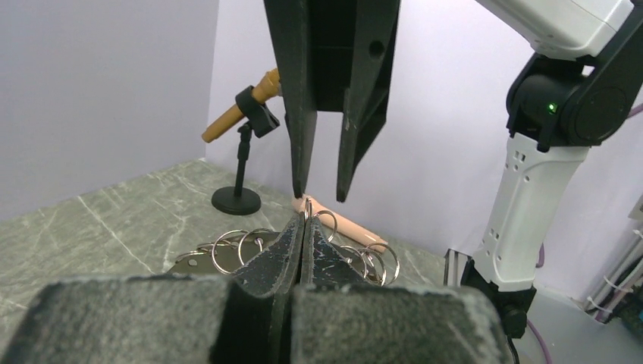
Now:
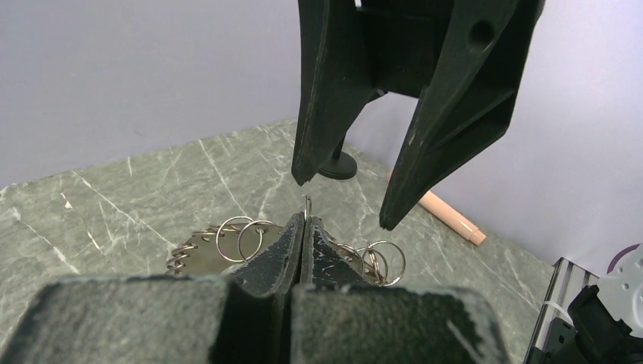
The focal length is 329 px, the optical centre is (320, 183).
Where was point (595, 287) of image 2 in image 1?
[472, 261]
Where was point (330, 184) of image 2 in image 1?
[236, 221]
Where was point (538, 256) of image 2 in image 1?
[432, 252]
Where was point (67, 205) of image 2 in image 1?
out of view
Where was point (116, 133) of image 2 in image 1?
out of view
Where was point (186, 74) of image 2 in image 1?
[54, 124]
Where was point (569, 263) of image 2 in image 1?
[455, 252]
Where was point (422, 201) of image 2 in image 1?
[328, 222]
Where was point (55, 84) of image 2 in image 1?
out of view
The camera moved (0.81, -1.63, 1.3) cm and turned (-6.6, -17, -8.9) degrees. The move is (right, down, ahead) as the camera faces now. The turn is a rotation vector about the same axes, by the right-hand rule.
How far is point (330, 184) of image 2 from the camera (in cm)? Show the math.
In image 1: (236, 221)
Lens distortion: small
With the camera's turn undone = (236, 221) rotated by (6.6, 17, 8.9) degrees = (334, 177)
Parallax in y = 177 - 184 = -7 px, too small to triangulate
Depth by eye: about 69.5 cm
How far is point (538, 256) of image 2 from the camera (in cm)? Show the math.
In image 1: (432, 252)
Lens distortion: small
With the camera's turn undone = (432, 252) rotated by (6.6, 17, 8.9) degrees = (541, 248)
Parallax in y = 248 - 256 = -8 px, too small to triangulate
Depth by eye: about 68.3 cm
